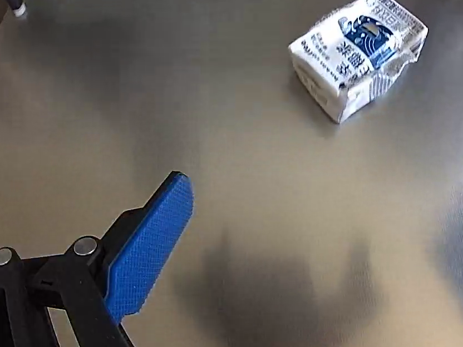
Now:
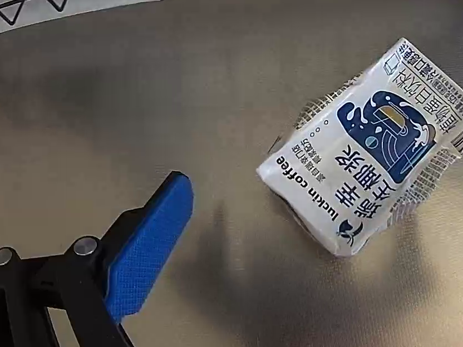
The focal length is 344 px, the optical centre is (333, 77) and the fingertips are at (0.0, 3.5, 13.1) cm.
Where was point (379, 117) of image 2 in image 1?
[362, 28]
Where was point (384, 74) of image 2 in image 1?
[366, 5]
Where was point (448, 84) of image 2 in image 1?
[406, 14]
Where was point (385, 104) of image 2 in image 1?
[367, 22]
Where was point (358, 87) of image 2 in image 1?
[350, 10]
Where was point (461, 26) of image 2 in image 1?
out of view
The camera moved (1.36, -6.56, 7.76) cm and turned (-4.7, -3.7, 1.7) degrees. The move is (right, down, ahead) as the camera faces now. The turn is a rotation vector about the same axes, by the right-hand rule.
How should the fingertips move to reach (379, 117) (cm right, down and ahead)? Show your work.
Match in image 1: (362, 28)
Lens distortion: small
With the camera's turn undone = (362, 28) rotated by (4.7, 3.7, -1.7) degrees = (383, -3)
Shift in y = -3 - 117 = -120 px
Pixels from centre = -3 - 77 = -80 px
Depth = (focal length · move down - pixels from centre · move ahead) / shift = (344 · (-6.56) - (-80) · 7.76) / (-120) = (-2256.64 - (-620.8)) / (-120) = -1635.84 / (-120) = 13.6 cm
Right of the camera = (x - centre x) · depth / focal length = (379 - 333) · 13.6 / 344 = 1.8 cm
Down from the camera = (y - centre y) · depth / focal length = (117 - 77) · 13.6 / 344 = 1.6 cm
Offset = (right, down, depth) - fingertips = (1.8, 1.6, 13.6) - (0.0, 3.5, 13.1) = (1.8, -1.9, 0.5) cm
Between the fingers? maybe
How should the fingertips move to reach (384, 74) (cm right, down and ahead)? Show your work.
Match in image 1: (366, 5)
Lens distortion: small
With the camera's turn undone = (366, 5) rotated by (4.7, 3.7, -1.7) degrees = (387, -27)
Shift in y = -27 - 74 = -101 px
Pixels from centre = -27 - 77 = -104 px
Depth = (focal length · move down - pixels from centre · move ahead) / shift = (344 · (-6.56) - (-104) · 7.76) / (-101) = (-2256.64 - (-807.04)) / (-101) = -1449.6 / (-101) = 14.4 cm
Right of the camera = (x - centre x) · depth / focal length = (384 - 333) · 14.4 / 344 = 2.1 cm
Down from the camera = (y - centre y) · depth / focal length = (74 - 77) · 14.4 / 344 = -0.1 cm
Offset = (right, down, depth) - fingertips = (2.1, -0.1, 14.4) - (0.0, 3.5, 13.1) = (2.1, -3.6, 1.3) cm
Between the fingers? no
